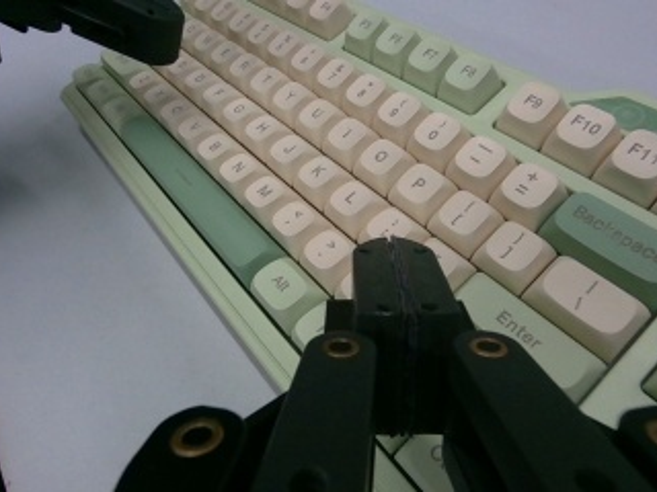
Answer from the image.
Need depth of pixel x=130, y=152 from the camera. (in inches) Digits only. 8.3
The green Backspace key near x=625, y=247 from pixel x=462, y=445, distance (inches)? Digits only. 3.3
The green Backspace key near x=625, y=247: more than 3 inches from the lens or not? yep
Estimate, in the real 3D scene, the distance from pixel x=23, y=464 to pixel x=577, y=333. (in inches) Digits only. 7.5
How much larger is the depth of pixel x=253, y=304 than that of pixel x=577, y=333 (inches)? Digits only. 1.4
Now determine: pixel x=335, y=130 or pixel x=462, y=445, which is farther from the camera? pixel x=335, y=130
